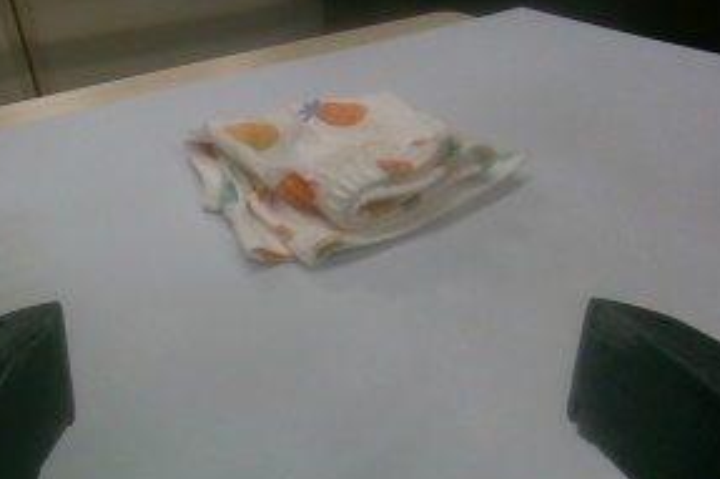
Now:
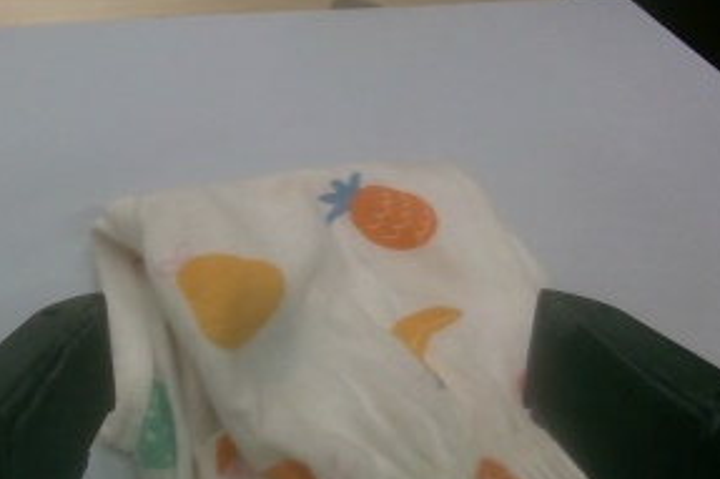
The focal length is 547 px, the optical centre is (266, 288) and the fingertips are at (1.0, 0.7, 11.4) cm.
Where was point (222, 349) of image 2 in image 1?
[251, 148]
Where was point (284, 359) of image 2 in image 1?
[284, 155]
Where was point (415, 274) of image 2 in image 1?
[357, 133]
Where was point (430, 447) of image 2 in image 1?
[353, 158]
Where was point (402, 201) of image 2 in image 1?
[345, 106]
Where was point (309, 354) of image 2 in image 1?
[297, 155]
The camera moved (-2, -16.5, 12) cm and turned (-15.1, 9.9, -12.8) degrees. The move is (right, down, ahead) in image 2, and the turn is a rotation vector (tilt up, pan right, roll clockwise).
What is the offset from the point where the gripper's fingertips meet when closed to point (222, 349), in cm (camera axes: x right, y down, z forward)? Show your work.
Same point in image 1: (251, 148)
Lens distortion: small
With the camera's turn undone = (251, 148) rotated by (15.1, -9.9, 12.8) degrees = (202, -35)
Shift in y = -35 - 349 = -384 px
Pixels from centre = -35 - 288 = -323 px
Depth = (focal length * move down - pixels from centre * move ahead) / shift = (547 * (-16.5) - (-323) * 12) / (-384) = (-9025.5 - (-3876)) / (-384) = -5149.5 / (-384) = 13.4 cm
Right of the camera = (x - centre x) * depth / focal length = (222 - 266) * 13.4 / 547 = -1.1 cm
Down from the camera = (y - centre y) * depth / focal length = (349 - 288) * 13.4 / 547 = 1.5 cm
From the fingertips = (right, down, depth) - fingertips = (-1.1, 1.5, 13.4) - (1.0, 0.7, 11.4) = (-2.1, 0.8, 2.0) cm
If I closed now, would that point be between the fingertips? no
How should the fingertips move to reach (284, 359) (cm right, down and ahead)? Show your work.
Same point in image 1: (284, 155)
Lens distortion: small
With the camera's turn undone = (284, 155) rotated by (15.1, -9.9, 12.8) degrees = (236, -15)
Shift in y = -15 - 359 = -374 px
Pixels from centre = -15 - 288 = -303 px
Depth = (focal length * move down - pixels from centre * move ahead) / shift = (547 * (-16.5) - (-303) * 12) / (-374) = (-9025.5 - (-3636)) / (-374) = -5389.5 / (-374) = 14.4 cm
Right of the camera = (x - centre x) * depth / focal length = (284 - 266) * 14.4 / 547 = 0.5 cm
Down from the camera = (y - centre y) * depth / focal length = (359 - 288) * 14.4 / 547 = 1.9 cm
From the fingertips = (right, down, depth) - fingertips = (0.5, 1.9, 14.4) - (1.0, 0.7, 11.4) = (-0.5, 1.2, 3.0) cm
If I closed now, would that point be between the fingertips? no
